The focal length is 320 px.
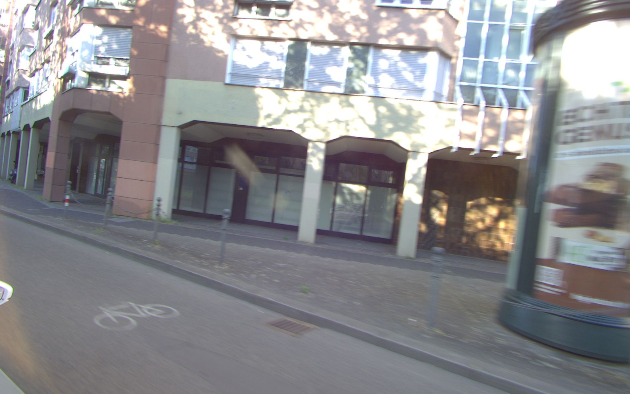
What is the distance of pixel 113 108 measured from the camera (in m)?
11.0

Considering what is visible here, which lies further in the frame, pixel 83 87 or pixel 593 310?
pixel 83 87

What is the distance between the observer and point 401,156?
36.9 feet

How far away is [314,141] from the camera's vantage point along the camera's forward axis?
1024cm

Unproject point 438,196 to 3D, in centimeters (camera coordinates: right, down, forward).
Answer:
(457, -35, 1216)

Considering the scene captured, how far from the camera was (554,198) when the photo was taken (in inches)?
166

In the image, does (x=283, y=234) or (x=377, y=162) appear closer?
(x=283, y=234)

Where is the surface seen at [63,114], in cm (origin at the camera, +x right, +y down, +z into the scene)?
(-950, -330, 1218)

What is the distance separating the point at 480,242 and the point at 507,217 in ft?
4.16

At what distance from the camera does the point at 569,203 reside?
13.4 ft

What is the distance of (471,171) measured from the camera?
39.4 feet

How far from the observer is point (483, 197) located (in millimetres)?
11918

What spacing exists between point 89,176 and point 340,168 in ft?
50.0

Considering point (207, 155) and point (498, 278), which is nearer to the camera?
point (498, 278)

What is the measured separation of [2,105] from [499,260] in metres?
36.8

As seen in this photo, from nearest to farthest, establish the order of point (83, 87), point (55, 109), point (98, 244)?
point (98, 244), point (83, 87), point (55, 109)

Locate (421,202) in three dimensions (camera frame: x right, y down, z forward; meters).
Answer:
(3.18, -0.10, 9.83)

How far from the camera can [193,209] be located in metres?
13.7

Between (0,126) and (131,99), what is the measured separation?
25192 millimetres

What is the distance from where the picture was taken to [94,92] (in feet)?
36.4

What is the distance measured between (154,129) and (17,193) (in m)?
10.1

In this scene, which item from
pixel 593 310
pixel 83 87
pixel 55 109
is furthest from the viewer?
pixel 55 109

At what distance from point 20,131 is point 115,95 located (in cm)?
1414
